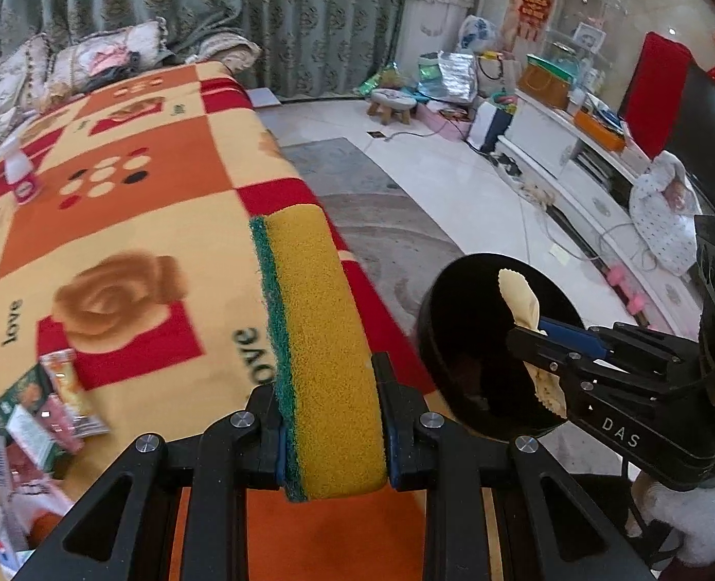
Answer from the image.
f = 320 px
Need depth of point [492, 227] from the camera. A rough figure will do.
117 centimeters
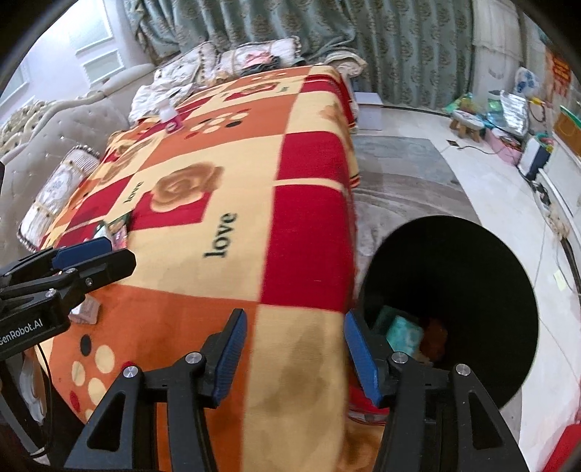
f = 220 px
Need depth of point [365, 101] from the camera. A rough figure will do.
109 centimeters
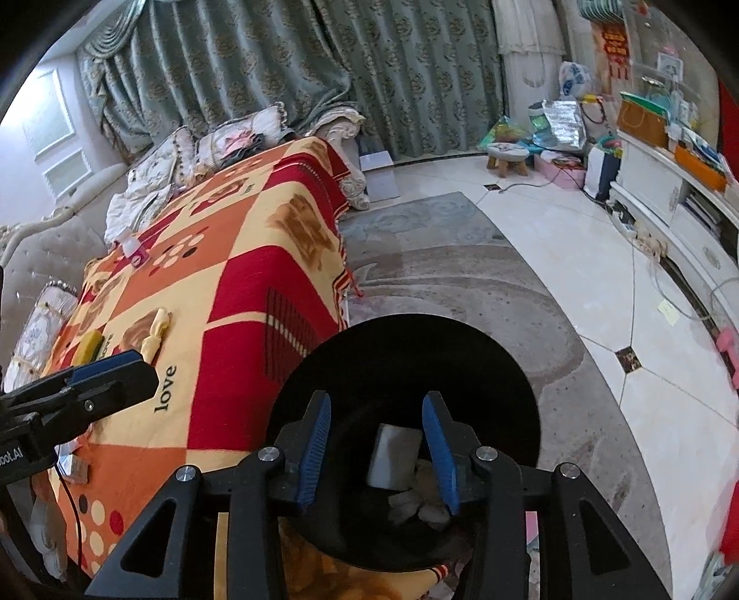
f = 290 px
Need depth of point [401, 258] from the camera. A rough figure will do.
104 centimeters
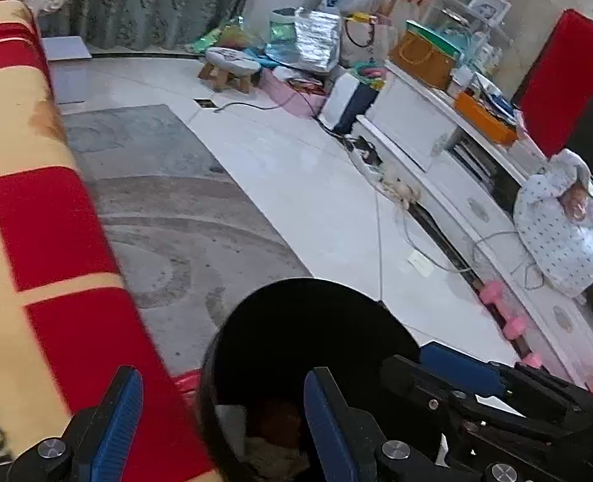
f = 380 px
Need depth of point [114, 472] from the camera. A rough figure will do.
7 centimeters
